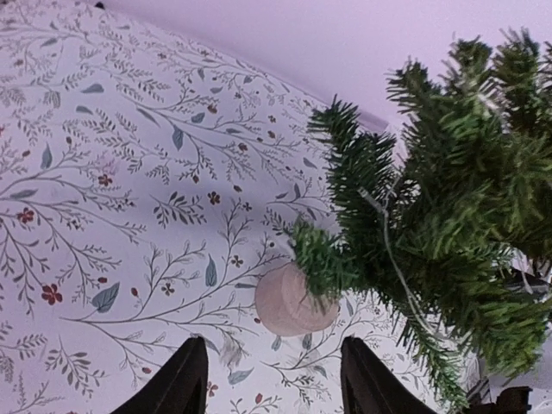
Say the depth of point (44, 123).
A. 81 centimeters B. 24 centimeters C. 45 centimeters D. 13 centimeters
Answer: B
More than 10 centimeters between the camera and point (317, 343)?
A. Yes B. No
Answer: A
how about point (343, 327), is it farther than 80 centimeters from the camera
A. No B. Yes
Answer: A
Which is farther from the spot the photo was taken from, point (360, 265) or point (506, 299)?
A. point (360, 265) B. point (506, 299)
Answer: A
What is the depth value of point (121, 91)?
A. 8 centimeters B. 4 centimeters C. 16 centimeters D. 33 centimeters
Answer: D
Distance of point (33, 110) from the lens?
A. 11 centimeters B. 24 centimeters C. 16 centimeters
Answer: B
